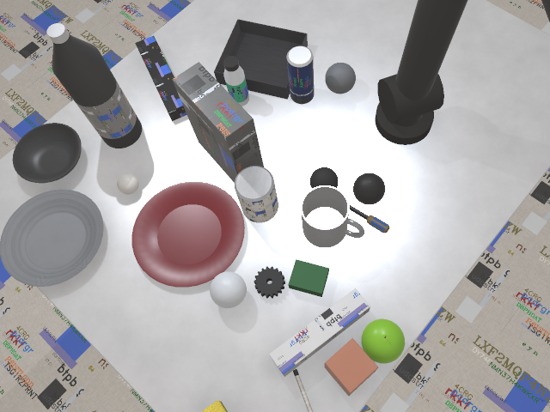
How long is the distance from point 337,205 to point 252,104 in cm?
32.0

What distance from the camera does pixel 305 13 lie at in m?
1.26

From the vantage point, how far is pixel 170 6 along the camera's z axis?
7.614 feet

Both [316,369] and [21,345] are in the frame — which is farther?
[21,345]

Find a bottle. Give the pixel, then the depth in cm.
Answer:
[94, 88], 96.4 cm

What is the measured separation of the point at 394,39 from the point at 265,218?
541mm

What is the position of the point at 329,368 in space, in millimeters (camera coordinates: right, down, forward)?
(91, 269, 861)

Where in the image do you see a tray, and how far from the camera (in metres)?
[261,56], 1.213 metres

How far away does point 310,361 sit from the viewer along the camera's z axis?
3.046 ft

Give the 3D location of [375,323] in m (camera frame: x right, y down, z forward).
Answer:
(0.172, 0.202, 0.890)

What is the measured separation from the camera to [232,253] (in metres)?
1.01

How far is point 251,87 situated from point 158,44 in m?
0.27

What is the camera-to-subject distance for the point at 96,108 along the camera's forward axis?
3.314 feet

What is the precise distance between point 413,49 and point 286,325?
533 mm

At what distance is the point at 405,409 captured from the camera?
5.156 ft

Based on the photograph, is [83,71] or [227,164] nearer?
[83,71]

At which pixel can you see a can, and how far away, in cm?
(301, 74), 105.4 cm

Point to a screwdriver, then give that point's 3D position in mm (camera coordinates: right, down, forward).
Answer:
(372, 221), at (190, 29, 1008)

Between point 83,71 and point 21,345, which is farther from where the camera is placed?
point 21,345

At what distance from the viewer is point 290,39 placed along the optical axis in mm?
1214

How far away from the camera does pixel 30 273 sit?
3.378 feet
